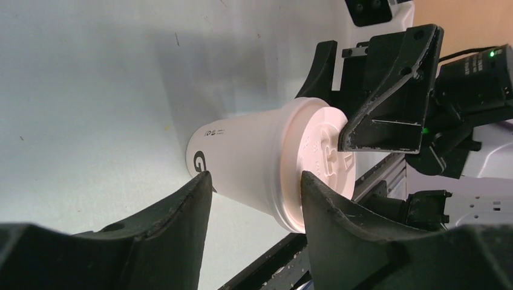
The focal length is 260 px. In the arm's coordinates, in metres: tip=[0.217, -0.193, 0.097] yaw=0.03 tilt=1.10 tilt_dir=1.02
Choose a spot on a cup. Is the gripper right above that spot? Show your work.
Cup: at (254, 159)
Spot straight below the gripper: (255, 176)
Gap right in the image ≈ 0.004 m
Gap up in the image ≈ 0.010 m
Image right, in the arm's axes = (cos(yaw), sin(yaw)) = (cos(0.03), sin(0.03)) = (1.000, 0.030)
Image up, in the arm's axes = (-sin(yaw), cos(yaw)) = (-0.030, 1.000)
Move = gap right · image right + gap up · image up = 0.004 · (1.000, 0.030) + 0.010 · (-0.030, 1.000) = (0.004, 0.010) m
Target = tip + move = (0.217, -0.193) + (0.004, 0.010) = (0.221, -0.183) m
Distance to move = √(0.004² + 0.010²) = 0.011 m
Lined up (within 0.02 m)? 0.011 < 0.02, so yes
